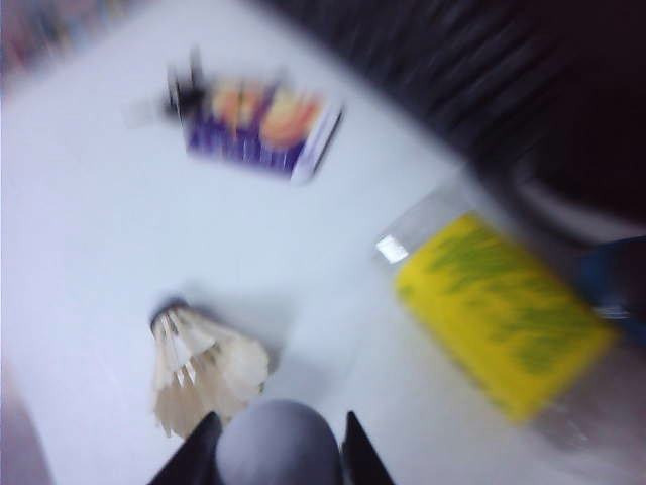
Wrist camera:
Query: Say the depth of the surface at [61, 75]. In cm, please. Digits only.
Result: 43.8
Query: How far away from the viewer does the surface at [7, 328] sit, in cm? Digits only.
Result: 33.2
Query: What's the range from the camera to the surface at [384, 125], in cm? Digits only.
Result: 32.9
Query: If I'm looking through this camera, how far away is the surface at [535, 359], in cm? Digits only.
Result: 18.7
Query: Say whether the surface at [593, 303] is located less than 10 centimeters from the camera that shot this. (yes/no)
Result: No
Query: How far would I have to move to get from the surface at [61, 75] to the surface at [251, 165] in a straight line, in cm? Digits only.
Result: 24.4
